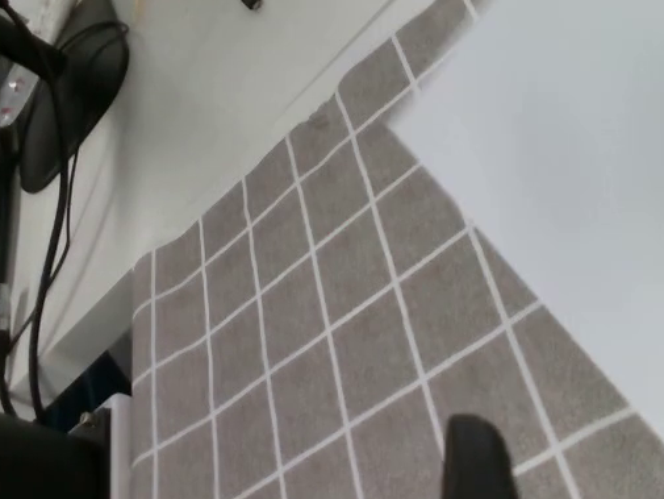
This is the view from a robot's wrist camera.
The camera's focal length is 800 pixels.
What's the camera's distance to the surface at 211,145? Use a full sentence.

By my estimate, the surface at 211,145 is 0.506 meters from the camera.

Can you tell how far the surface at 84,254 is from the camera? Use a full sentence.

From the lens, the surface at 84,254 is about 0.581 meters away.

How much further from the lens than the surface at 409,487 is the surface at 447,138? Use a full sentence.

The range offset of the surface at 447,138 beyond the surface at 409,487 is 0.064 meters.

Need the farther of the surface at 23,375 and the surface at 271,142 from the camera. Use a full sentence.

Between the surface at 271,142 and the surface at 23,375, the one that lies farther from the camera is the surface at 23,375.

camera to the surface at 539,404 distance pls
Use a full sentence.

Relative to the camera, the surface at 539,404 sits at a depth of 0.255 meters.

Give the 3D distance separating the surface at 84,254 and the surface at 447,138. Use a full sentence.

The segment joining the surface at 84,254 and the surface at 447,138 has a length of 0.335 meters.

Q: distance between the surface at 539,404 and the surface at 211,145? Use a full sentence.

Between the surface at 539,404 and the surface at 211,145, the distance is 0.312 meters.

